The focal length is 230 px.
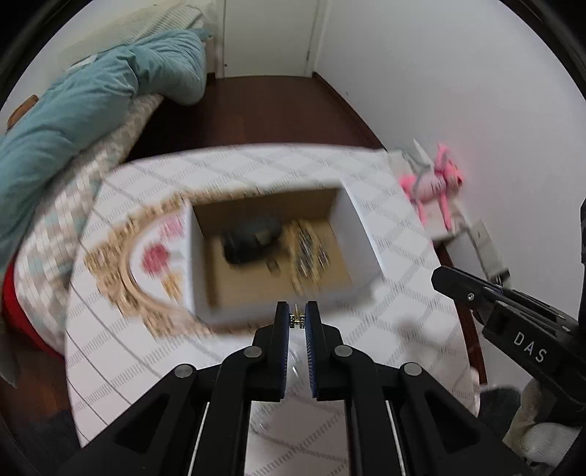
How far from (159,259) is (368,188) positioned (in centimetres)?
34.1

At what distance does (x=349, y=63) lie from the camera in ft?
3.820

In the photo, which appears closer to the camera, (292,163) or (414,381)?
(414,381)

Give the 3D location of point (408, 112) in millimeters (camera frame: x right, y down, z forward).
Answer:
(540, -649, 828)

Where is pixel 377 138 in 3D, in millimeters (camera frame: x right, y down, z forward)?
(484, -645, 1142)

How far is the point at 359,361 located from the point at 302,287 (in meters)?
0.195

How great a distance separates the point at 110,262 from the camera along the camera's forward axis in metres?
0.236

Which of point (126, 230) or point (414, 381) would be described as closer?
point (414, 381)

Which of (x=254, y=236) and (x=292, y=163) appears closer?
(x=254, y=236)

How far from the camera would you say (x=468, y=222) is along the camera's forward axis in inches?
25.98

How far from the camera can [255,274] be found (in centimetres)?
26.1

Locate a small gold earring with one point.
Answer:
[296, 319]

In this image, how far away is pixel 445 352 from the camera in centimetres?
23.7

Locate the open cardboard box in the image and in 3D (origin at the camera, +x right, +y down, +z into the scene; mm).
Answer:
[357,219], at (68, -32, 238)

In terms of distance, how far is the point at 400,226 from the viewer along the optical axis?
1.087 feet

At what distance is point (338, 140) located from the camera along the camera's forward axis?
1.223 metres

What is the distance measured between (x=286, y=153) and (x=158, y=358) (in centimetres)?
37.3

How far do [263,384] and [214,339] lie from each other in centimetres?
18.4

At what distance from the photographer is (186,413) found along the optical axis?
44mm
